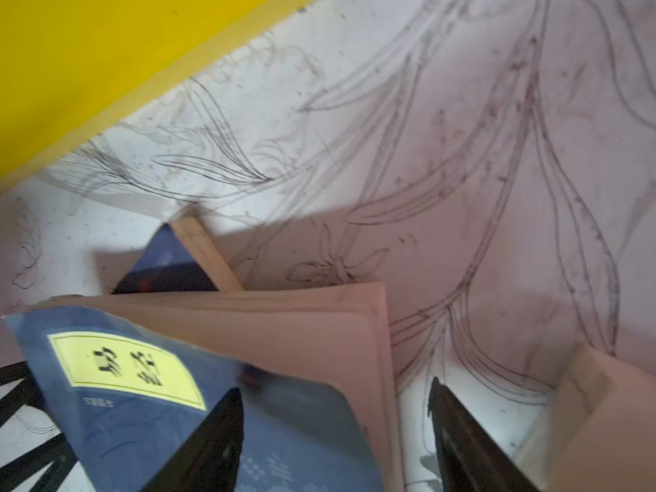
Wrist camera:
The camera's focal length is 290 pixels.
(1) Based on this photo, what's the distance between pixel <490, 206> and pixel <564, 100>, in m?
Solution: About 0.034 m
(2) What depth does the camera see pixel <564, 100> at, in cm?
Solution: About 8.3 cm
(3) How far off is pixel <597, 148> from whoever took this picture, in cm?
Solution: About 8.2 cm
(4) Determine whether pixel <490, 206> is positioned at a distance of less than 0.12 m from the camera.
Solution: Yes
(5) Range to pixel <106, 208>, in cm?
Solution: About 17.0 cm
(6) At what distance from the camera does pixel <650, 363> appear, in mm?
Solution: About 85 mm
